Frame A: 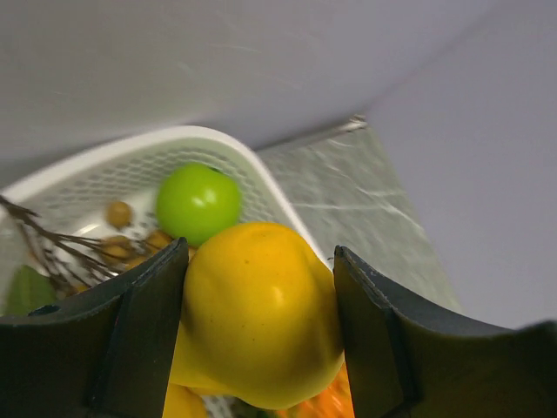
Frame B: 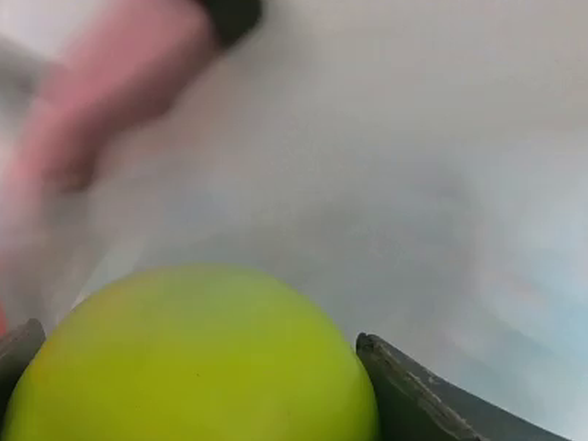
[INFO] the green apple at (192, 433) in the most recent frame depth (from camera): 9.0 centimetres.
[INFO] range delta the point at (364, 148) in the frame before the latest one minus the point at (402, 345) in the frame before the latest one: 46.2 centimetres.
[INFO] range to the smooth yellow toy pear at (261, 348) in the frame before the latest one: 11.1 centimetres.
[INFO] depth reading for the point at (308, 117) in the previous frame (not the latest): 44.2 centimetres.
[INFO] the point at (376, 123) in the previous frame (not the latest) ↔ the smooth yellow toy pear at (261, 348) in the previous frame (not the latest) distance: 50.6 centimetres.
